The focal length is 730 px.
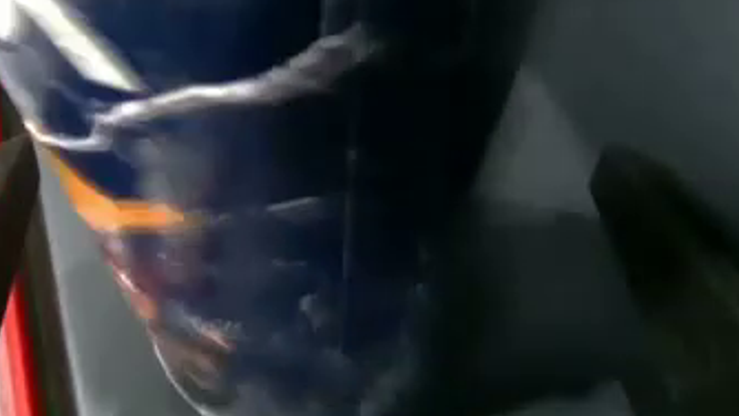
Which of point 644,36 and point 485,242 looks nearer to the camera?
point 485,242

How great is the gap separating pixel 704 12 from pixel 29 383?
0.23 metres

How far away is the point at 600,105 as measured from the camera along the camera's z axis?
223 mm

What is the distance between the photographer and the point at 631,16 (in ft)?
0.79

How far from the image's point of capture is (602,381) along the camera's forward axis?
0.18m

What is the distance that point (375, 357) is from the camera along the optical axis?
129 millimetres

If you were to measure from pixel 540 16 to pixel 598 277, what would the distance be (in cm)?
9.0

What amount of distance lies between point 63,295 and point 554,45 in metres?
0.16

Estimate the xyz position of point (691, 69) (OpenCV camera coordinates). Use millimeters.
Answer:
(96, -42, 233)

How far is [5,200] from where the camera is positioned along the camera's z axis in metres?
0.10

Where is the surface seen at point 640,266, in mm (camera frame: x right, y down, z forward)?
(39, 9, 114)

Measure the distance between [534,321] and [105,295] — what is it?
10.6cm

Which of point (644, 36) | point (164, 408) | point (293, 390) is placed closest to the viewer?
point (293, 390)

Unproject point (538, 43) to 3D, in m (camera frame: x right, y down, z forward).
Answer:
(0.052, -0.052, 0.233)

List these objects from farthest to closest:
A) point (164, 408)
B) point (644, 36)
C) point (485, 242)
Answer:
point (644, 36) → point (485, 242) → point (164, 408)

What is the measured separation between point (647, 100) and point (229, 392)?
0.509 ft

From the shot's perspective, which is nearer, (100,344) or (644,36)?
(100,344)

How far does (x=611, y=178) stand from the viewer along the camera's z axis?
12.0cm

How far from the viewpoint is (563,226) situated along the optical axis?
0.657 ft

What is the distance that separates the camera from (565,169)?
0.21m

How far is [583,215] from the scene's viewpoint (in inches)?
7.96
